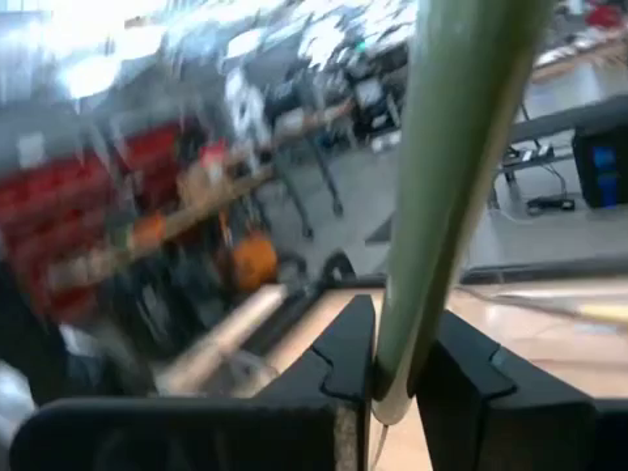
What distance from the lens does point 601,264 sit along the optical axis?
488mm

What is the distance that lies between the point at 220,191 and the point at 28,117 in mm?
1812

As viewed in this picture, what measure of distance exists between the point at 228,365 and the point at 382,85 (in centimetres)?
415.2

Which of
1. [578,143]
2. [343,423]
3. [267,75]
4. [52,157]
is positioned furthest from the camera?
[267,75]

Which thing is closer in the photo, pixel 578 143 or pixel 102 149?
pixel 578 143

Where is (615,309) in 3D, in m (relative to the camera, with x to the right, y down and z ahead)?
(0.317, 0.078, 0.419)

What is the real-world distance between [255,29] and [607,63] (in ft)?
9.778

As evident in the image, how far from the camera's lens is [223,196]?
3.166 m

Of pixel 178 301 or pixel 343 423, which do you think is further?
pixel 178 301

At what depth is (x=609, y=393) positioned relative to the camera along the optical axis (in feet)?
1.142

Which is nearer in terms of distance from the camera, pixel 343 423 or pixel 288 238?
pixel 343 423

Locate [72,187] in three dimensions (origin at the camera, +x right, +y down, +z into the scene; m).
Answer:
(-1.985, -0.394, 3.651)

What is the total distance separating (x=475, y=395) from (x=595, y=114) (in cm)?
271.2

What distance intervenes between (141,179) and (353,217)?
1.914m

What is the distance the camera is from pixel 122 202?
385.6 cm

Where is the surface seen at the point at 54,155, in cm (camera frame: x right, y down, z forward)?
(-212.9, -66.2, 364.8)

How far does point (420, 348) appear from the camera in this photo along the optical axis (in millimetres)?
73

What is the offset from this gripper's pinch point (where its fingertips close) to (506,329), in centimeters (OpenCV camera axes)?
(20.4, 8.9, 36.5)

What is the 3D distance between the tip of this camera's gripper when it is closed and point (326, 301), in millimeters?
615

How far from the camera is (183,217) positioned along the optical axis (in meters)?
2.977

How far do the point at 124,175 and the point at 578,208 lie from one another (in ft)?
11.684

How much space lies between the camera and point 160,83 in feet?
12.903

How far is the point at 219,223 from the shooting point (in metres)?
3.207

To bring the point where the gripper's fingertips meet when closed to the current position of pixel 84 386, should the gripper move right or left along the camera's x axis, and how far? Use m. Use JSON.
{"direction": "left", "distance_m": 0.238}

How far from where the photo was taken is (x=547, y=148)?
2820 millimetres

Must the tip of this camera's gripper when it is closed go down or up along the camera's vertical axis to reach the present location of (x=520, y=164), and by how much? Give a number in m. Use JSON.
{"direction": "up", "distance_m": 0.525}

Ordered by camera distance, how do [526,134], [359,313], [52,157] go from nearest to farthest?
[359,313] < [526,134] < [52,157]
